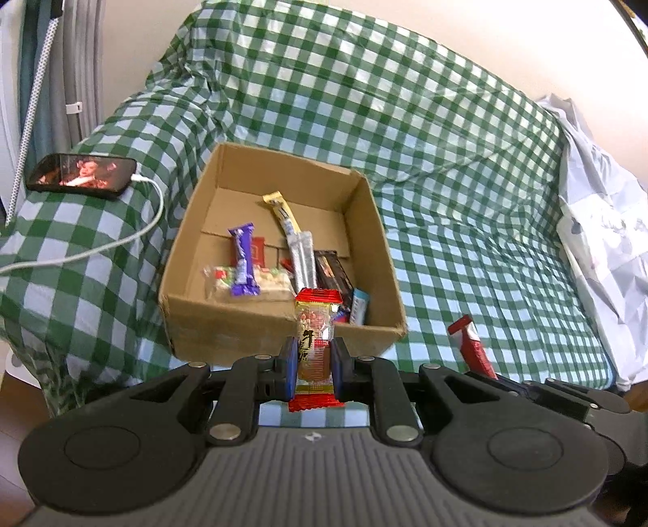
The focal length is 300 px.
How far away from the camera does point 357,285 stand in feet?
1.604

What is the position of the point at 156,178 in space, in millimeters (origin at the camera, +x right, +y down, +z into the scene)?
(-237, -137, 389)

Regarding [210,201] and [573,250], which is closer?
[210,201]

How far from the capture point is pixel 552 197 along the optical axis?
0.845 meters

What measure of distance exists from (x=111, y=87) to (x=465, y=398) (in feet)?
3.815

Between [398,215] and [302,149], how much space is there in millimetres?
288

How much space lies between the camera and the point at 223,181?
0.541 meters

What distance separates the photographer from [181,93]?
0.518 metres

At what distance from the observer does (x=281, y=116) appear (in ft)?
2.169

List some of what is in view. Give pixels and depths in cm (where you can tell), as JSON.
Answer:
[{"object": "red-and-clear nut snack pack", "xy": [315, 336]}, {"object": "purple bar", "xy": [242, 259], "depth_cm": 38.6}, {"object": "white plastic bag", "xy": [599, 219]}, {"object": "wrapper", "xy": [472, 345], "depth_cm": 20.8}, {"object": "dark bar", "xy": [332, 273], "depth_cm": 46.1}, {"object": "open cardboard box", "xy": [227, 324], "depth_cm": 29.9}]

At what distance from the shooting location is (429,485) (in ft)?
0.137

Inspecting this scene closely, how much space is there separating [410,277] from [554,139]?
0.805 meters

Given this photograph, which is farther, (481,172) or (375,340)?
(481,172)

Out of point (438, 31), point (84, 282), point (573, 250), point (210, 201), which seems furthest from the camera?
point (573, 250)

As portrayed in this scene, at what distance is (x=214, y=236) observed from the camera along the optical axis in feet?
1.551

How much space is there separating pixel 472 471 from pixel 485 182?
0.946 m

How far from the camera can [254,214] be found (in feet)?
1.748

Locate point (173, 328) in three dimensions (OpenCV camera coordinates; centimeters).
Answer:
(-15.6, 6.3, 30.1)
